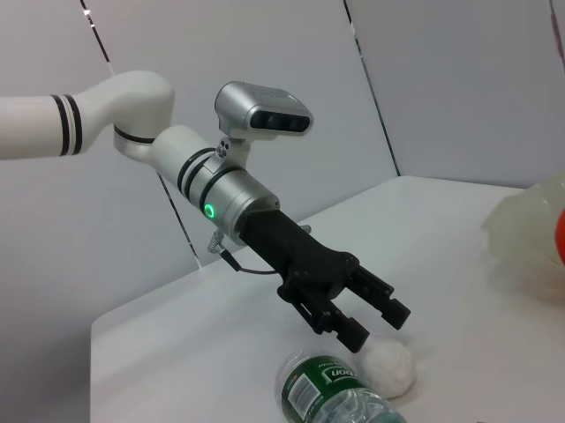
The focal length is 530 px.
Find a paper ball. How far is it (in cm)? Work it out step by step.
Position in the image: (388, 367)
Edge pixels: (363, 347), (411, 384)
Apparent size = √((411 - 363)² + (384 - 347)²) = 61 px
Real size ≈ 4.5 cm
Distance from the camera = focal length × real size / apparent size = 530 × 4.5 / 61 = 39.1 cm
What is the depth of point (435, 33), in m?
0.751
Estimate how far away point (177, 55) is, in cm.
84.2
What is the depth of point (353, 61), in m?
0.944
